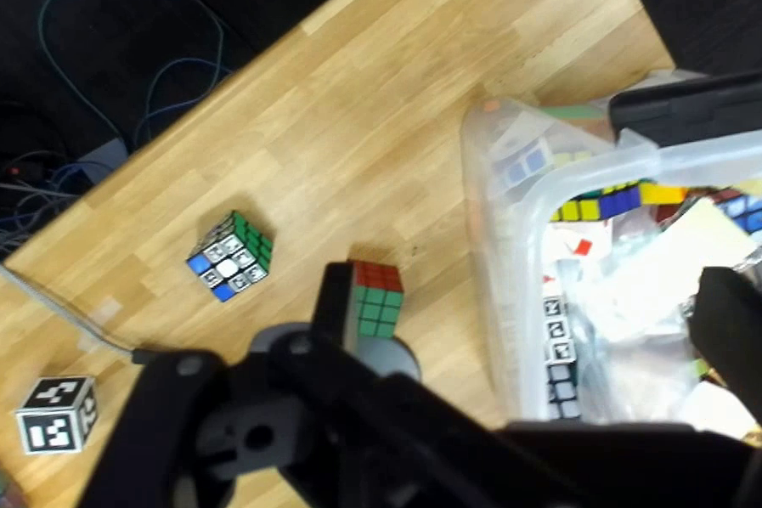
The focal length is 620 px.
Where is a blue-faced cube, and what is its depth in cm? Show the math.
Location: (230, 256)
Opposite edges: (204, 283), (260, 233)
Apparent size = √((260 − 204)² + (283 − 233)²) = 75 px
Actual size ≈ 6.9 cm
Depth = focal length × actual size / apparent size = 620 × 6.9 / 75 = 57.0 cm
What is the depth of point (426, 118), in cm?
61.2
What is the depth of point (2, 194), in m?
1.307
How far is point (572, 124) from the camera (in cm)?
47.5
